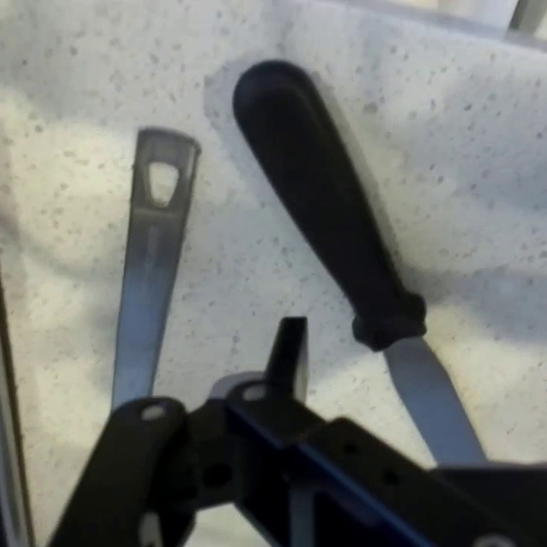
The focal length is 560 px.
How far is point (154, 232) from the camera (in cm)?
22.0
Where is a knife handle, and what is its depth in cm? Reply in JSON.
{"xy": [322, 191], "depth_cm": 20.1}
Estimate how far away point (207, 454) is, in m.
0.112
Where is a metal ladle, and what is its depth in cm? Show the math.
Position in the image: (151, 267)
Endpoints: (123, 266), (176, 273)
Size in pixels = √((176 − 123)² + (273 − 266)²) = 53 px
Physical size ≈ 2.1 cm
Distance from the camera = focal length × physical size ÷ size in pixels = 560 × 2.1 ÷ 53 = 22.2 cm
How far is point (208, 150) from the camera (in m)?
0.204
